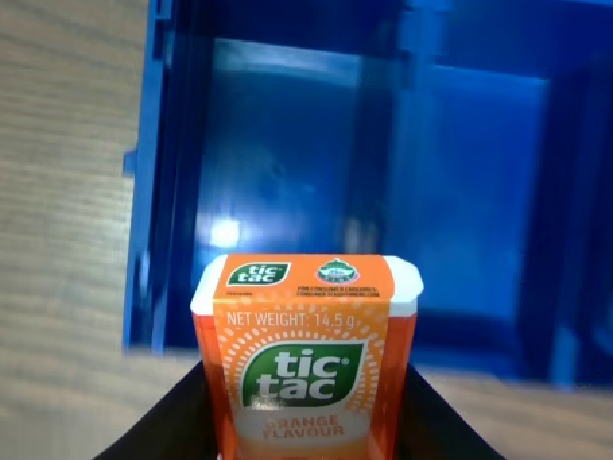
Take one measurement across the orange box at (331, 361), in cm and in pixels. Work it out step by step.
Real span ≈ 3.4 cm
Edges: (204, 361), (407, 361)
Apparent span = 407 − 204 = 203 px
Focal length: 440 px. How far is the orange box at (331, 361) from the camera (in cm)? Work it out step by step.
Depth = focal length × real span ÷ apparent span = 440 × 3.4 ÷ 203 = 7.4 cm
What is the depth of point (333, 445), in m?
0.079
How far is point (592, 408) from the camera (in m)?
0.251
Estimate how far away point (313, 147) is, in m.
0.235
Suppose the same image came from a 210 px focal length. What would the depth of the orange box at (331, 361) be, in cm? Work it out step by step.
Depth = focal length × real span ÷ apparent span = 210 × 3.4 ÷ 203 = 3.5 cm
